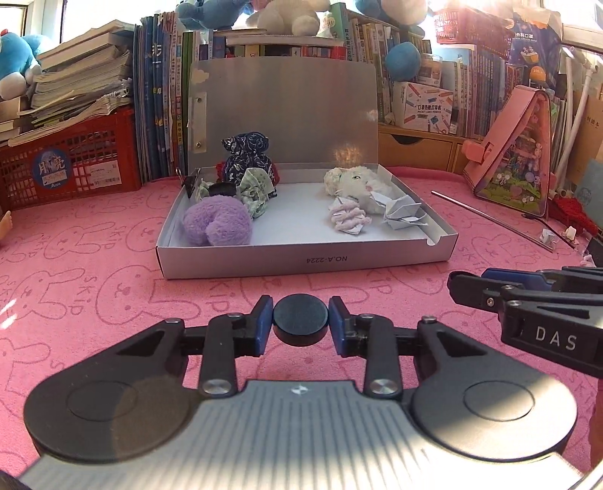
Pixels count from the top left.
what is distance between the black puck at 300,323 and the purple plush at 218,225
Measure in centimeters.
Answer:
16.7 centimeters.
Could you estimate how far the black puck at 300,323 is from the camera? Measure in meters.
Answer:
0.133 meters.
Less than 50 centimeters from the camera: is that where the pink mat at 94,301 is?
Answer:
Yes.
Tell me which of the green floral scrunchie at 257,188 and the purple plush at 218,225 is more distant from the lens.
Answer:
The green floral scrunchie.
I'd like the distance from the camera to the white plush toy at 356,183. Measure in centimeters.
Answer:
35.9 centimeters.
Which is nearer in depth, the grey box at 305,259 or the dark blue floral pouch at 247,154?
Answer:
The grey box.
